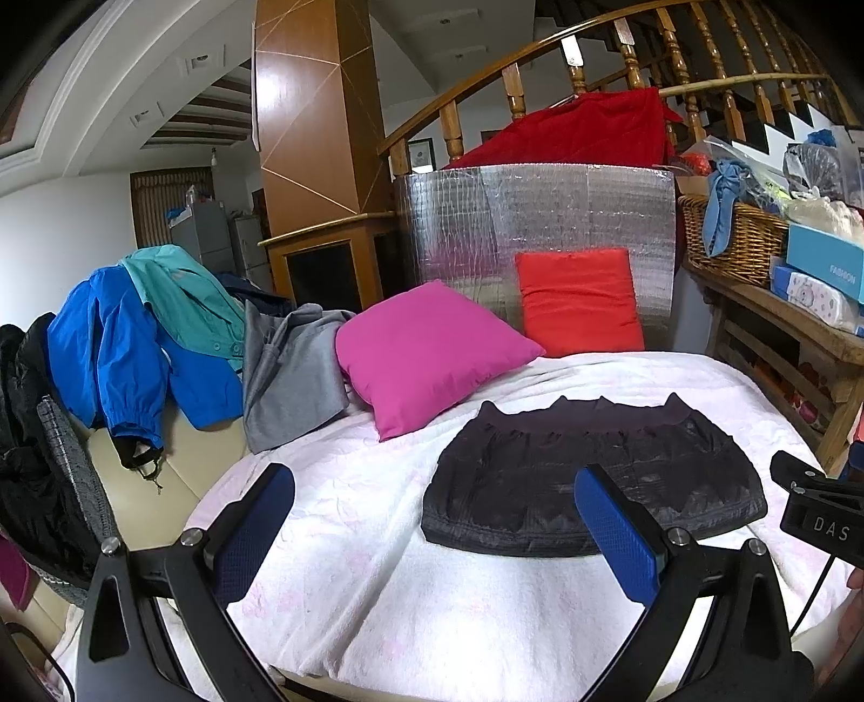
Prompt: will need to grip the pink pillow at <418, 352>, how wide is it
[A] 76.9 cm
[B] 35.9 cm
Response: B

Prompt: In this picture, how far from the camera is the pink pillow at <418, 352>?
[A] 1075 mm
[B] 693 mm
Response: B

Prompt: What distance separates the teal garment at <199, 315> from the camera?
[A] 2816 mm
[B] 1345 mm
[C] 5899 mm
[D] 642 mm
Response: D

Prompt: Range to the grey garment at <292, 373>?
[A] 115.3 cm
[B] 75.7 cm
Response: B

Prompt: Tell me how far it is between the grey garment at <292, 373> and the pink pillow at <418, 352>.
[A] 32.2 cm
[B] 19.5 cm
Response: A

